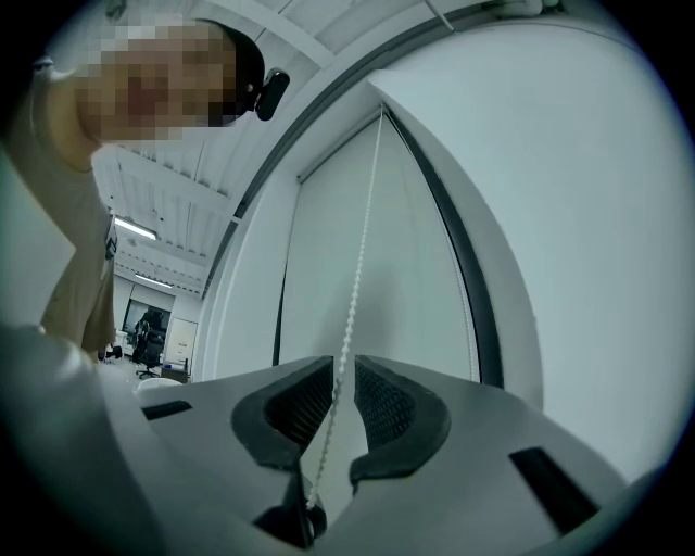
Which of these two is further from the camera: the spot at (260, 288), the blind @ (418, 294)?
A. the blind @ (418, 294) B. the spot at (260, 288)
B.
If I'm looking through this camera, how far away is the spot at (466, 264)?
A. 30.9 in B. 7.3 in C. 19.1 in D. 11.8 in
D.
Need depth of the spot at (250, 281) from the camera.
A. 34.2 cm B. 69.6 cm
B.
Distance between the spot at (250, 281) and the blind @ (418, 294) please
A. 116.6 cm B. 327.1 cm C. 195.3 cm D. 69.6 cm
D.
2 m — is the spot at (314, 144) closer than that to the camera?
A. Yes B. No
A.
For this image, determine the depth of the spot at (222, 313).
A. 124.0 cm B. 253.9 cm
A.
